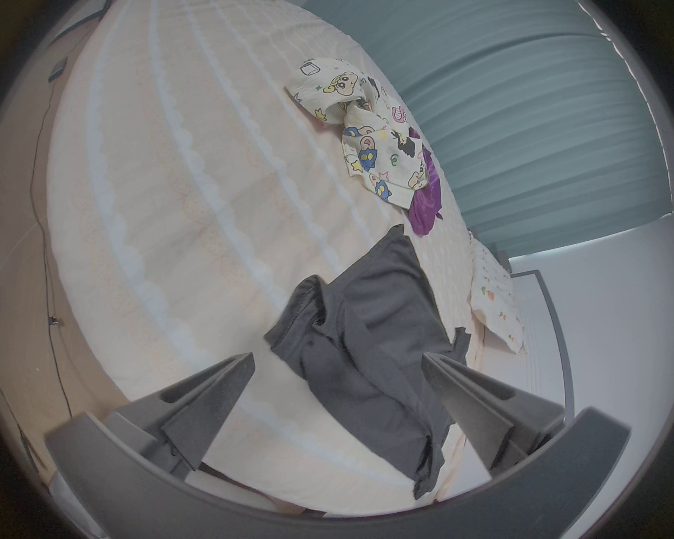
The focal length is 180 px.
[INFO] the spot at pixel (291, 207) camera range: 6.9 inches
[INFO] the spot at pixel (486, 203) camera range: 45.3 inches
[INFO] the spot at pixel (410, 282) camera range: 11.2 inches
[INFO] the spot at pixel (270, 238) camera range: 6.1 inches
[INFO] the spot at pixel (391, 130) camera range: 10.0 inches
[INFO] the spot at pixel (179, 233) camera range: 4.1 inches
